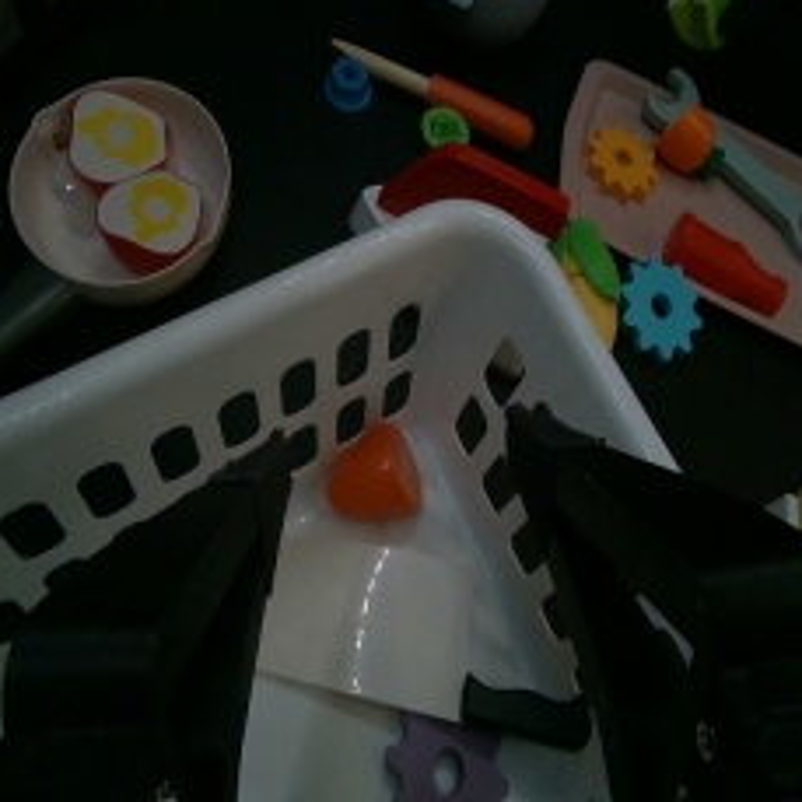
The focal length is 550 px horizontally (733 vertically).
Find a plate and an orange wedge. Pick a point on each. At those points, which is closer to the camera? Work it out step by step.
Plate: pixel (57, 218), depth ≈ 30.8 cm
Orange wedge: pixel (372, 474), depth ≈ 26.3 cm
Compare the depths: 26.3 < 30.8
Closer to the camera: orange wedge
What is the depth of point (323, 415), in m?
0.245
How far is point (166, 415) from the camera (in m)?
0.188
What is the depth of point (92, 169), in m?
0.297
